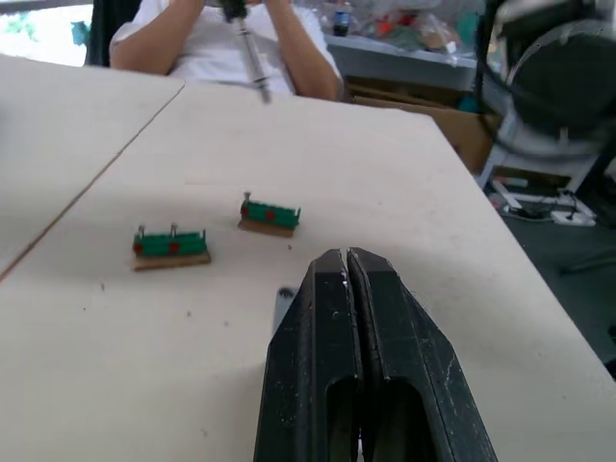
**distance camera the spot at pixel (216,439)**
around 17.4 centimeters

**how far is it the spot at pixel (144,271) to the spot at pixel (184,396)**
around 9.6 centimeters

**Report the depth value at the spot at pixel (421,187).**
around 41.8 centimeters

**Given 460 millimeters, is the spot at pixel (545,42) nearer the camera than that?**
yes

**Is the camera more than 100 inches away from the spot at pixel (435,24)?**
no

